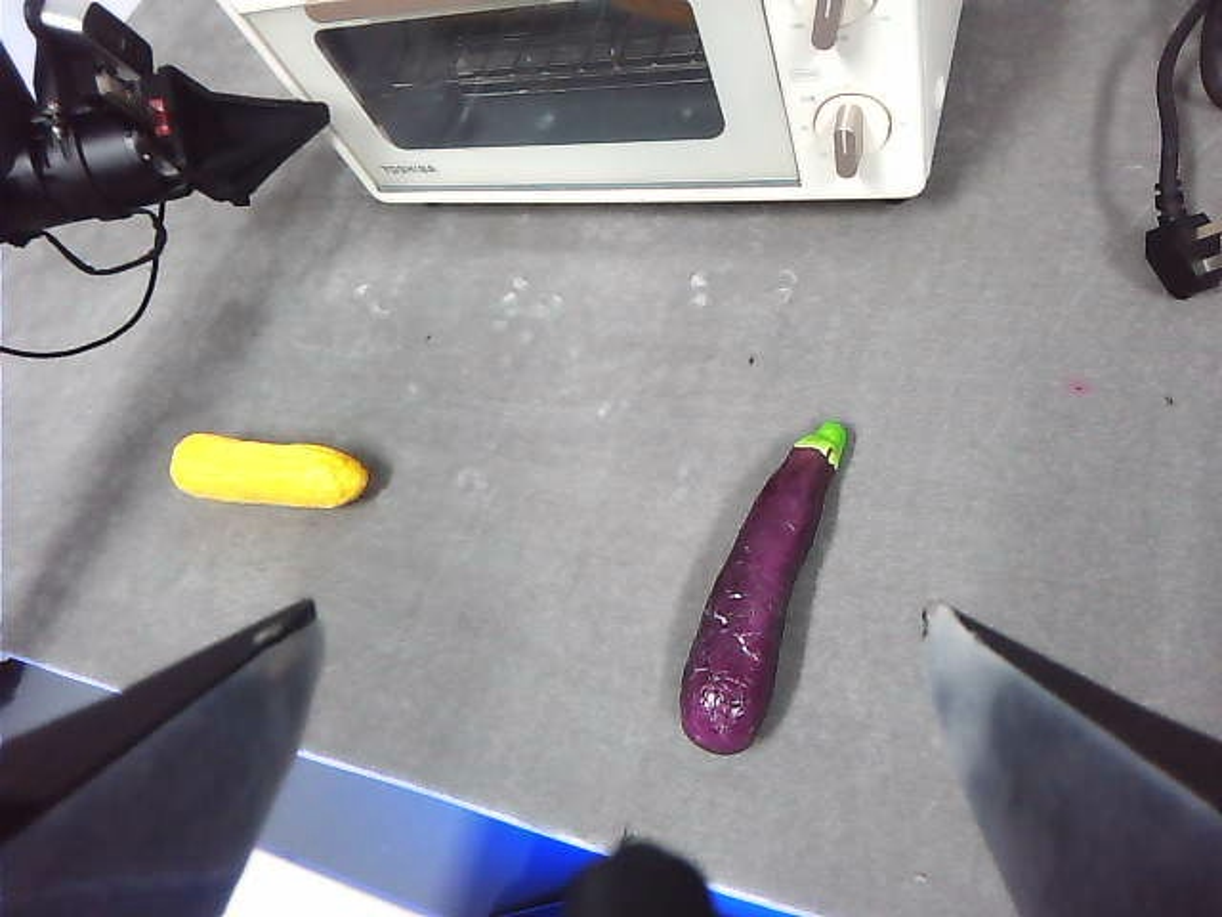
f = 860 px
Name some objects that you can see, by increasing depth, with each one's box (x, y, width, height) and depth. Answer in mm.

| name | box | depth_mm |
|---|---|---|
| purple eggplant | [680, 422, 168, 333] | 355 |
| black power plug | [1146, 212, 76, 88] | 390 |
| white toaster oven | [220, 0, 740, 203] | 492 |
| yellow corn | [170, 434, 199, 74] | 507 |

